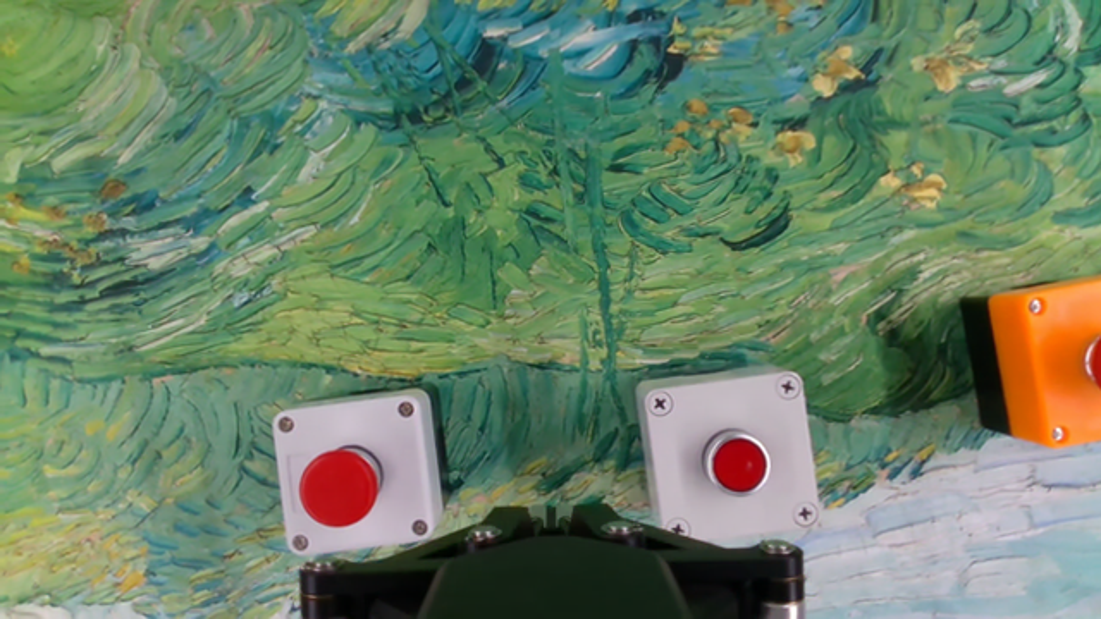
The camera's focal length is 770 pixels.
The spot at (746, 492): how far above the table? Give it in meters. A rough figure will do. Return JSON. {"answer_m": 0.09}
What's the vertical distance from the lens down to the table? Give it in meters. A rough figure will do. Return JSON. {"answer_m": 0.44}
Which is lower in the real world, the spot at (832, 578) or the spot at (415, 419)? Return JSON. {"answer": "spot at (832, 578)"}
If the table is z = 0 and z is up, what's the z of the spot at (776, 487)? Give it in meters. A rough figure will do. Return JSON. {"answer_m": 0.08}
